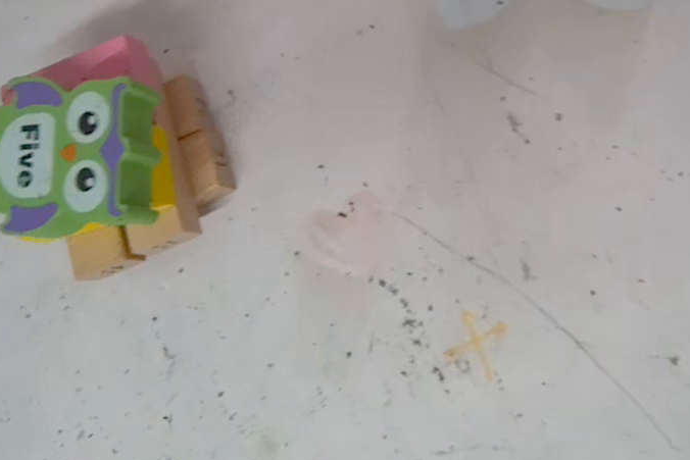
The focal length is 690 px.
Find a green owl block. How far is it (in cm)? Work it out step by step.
Location: (69, 156)
Opposite edges: (63, 90), (63, 238)
Size in pixels = 238 − 90 = 148 px
Physical size ≈ 5.0 cm
Depth = focal length × physical size ÷ size in pixels = 690 × 5.0 ÷ 148 = 23.3 cm
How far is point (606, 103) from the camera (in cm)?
26.0
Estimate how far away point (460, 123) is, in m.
0.274
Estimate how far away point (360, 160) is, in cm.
28.3
